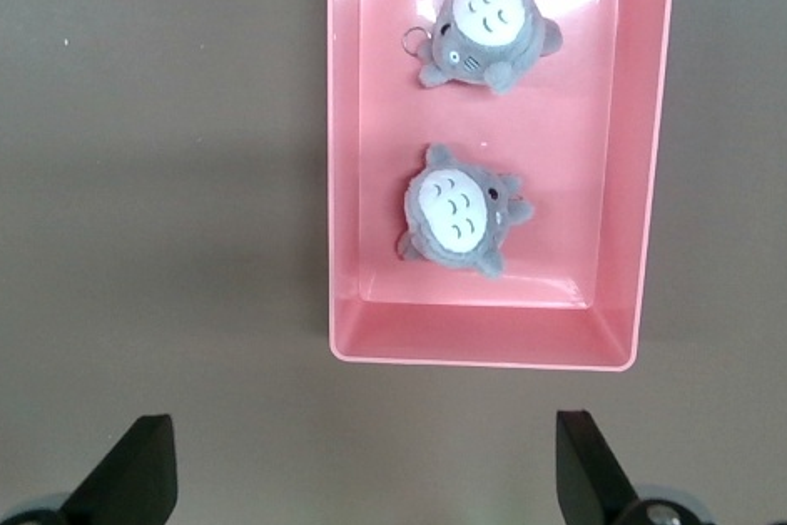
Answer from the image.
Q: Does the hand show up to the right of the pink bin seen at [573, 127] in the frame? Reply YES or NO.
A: NO
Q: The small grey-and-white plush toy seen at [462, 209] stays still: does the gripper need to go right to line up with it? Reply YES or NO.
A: YES
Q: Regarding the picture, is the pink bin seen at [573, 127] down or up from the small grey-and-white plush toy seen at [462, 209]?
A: up
